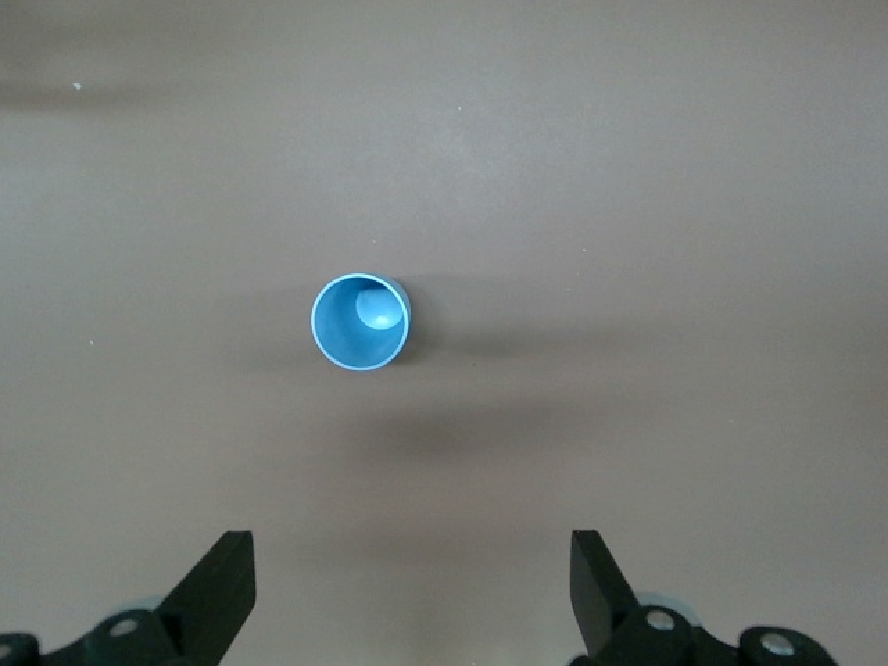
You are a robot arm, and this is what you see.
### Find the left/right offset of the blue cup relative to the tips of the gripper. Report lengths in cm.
Left: 7.5 centimetres

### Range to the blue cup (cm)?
Approx. 53.2 centimetres

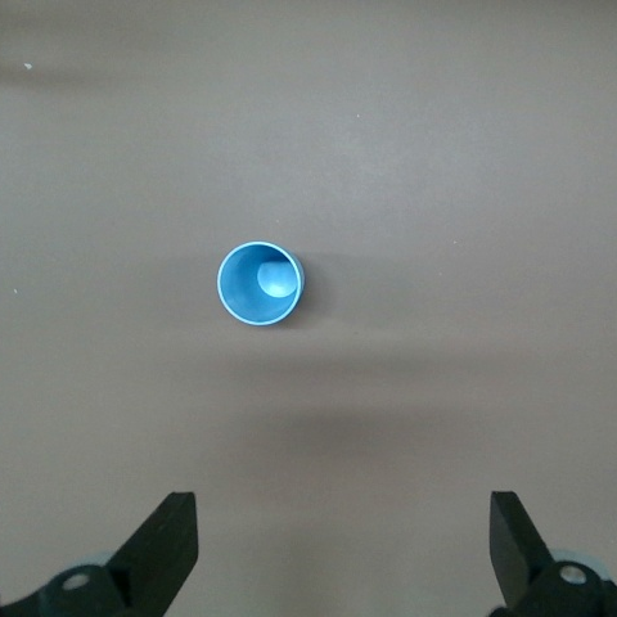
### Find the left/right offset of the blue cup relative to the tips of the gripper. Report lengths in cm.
Left: 12.4 centimetres

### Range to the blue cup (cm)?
Approx. 57.1 centimetres

